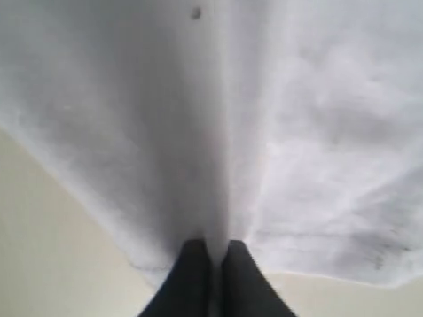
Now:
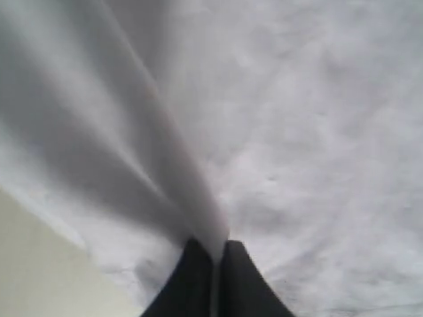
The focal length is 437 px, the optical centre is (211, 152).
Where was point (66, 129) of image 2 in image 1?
[145, 20]
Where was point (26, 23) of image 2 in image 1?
out of view
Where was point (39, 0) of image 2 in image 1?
out of view
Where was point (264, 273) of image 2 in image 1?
[364, 191]
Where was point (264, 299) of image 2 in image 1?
on the gripper
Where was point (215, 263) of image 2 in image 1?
on the gripper
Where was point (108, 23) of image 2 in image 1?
out of view
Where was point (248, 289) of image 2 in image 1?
on the gripper
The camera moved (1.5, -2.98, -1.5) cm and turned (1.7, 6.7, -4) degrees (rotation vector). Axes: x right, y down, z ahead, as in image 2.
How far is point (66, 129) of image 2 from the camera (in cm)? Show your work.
In image 1: (145, 20)
Lens distortion: small
Without the rotation = (145, 20) rotated by (-1.7, -6.7, 4) degrees = (102, 25)
Parallax in y = 25 - 129 = -104 px
Pixels from centre = 25 - 152 = -127 px
Depth = (focal length * move down - pixels from centre * move ahead) / parallax = (437 * (-2.98) - (-127) * (-1.5)) / (-104) = (-1302.26 - 190.5) / (-104) = -1492.76 / (-104) = 14.4 cm
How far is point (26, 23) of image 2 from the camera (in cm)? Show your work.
In image 1: out of view, so can't triangulate
Depth: about 13.0 cm
